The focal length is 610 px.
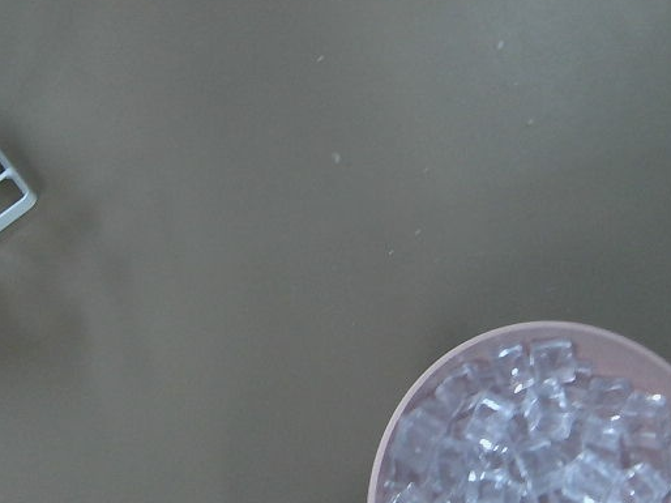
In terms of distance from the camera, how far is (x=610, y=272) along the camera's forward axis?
44.1cm

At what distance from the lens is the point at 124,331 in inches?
16.67

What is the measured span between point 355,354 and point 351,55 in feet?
0.79

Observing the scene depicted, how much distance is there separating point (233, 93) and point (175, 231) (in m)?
0.12

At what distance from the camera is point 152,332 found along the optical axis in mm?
423

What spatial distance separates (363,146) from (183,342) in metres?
0.20

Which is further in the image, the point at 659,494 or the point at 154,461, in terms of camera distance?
the point at 154,461

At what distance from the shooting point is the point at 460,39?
495 mm

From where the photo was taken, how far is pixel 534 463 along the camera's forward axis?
1.114 feet

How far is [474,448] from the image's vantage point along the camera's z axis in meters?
0.34

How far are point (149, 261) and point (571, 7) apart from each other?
39.7cm

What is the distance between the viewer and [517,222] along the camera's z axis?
1.480 ft

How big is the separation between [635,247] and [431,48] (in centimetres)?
22.0

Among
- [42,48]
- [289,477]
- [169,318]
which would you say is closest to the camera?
[289,477]

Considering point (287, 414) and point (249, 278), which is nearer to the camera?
point (287, 414)

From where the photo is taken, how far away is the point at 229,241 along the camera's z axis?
0.44 metres

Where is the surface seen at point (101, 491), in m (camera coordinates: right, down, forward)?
(-0.152, 0.156, 0.393)

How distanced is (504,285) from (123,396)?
10.89 inches

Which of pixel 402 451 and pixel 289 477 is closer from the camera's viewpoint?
pixel 402 451

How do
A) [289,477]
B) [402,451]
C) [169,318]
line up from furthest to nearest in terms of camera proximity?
[169,318] → [289,477] → [402,451]

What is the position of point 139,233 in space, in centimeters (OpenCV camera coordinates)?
(-14.4, -1.3, 44.4)

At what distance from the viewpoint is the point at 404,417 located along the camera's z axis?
32.6cm

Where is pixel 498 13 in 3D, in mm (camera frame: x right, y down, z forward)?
(134, -196, 503)
